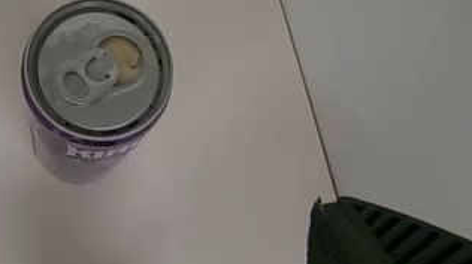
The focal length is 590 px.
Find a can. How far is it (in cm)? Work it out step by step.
Position in the image: (97, 63)
Edges: (36, 33), (142, 138)
Size in the image = √((142 − 36)² + (138 − 33)²) = 149 px
Real size ≈ 5.4 cm
Depth = focal length × real size / size in the image = 590 × 5.4 / 149 = 21.4 cm
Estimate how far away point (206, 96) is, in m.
0.378
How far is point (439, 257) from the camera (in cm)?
9.0
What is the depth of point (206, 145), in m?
0.375
